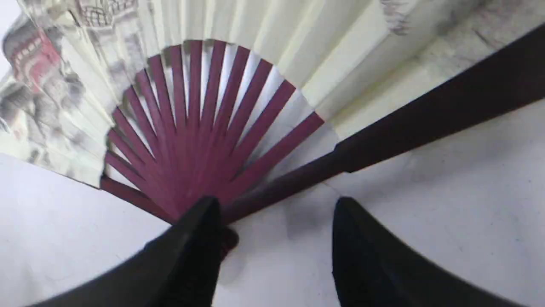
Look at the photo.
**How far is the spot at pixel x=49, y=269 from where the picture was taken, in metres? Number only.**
0.339

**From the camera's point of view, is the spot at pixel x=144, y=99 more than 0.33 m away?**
Nope

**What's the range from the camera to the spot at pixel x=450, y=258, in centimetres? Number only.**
15.4

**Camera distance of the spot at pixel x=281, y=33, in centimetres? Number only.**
17.7

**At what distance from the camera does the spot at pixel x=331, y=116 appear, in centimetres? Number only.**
16.9

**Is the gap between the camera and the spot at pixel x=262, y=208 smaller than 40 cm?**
Yep

